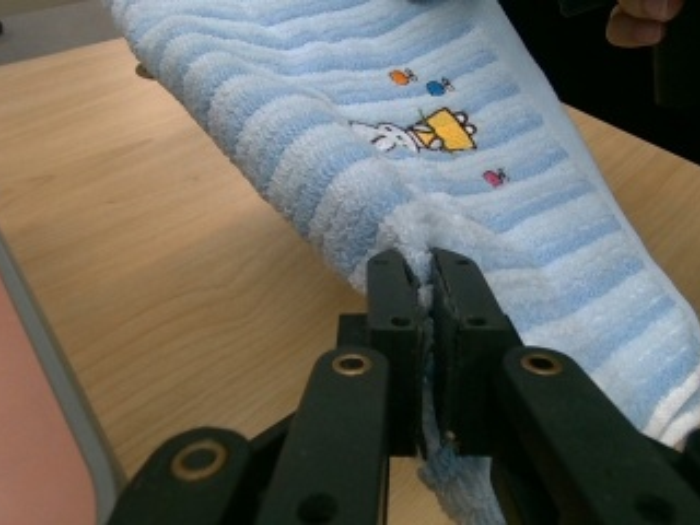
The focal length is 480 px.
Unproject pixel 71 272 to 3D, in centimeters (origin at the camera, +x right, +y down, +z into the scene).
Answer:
(-15.7, 0.6, 27.3)

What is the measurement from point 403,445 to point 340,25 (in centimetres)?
18.3

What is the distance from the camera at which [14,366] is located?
0.227 meters

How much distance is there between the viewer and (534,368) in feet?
0.226

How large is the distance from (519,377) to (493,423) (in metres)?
0.015

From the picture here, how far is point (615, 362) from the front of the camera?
0.159 m

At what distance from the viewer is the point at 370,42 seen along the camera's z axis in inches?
8.05

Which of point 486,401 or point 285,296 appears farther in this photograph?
point 285,296

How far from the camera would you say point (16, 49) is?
167.1 cm

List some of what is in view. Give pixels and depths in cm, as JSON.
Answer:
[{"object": "small embroidered motif", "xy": [429, 130], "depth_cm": 18.9}]

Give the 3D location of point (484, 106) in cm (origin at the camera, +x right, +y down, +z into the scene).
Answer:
(5.7, -6.6, 19.8)

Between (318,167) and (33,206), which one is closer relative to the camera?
(318,167)

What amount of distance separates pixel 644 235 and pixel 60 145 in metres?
0.417

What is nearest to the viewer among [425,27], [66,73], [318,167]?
[318,167]

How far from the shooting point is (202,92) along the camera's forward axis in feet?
0.483

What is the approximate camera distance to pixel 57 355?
0.138m

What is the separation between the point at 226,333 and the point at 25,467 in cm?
9.7

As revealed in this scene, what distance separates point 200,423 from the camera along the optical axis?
21.5 centimetres
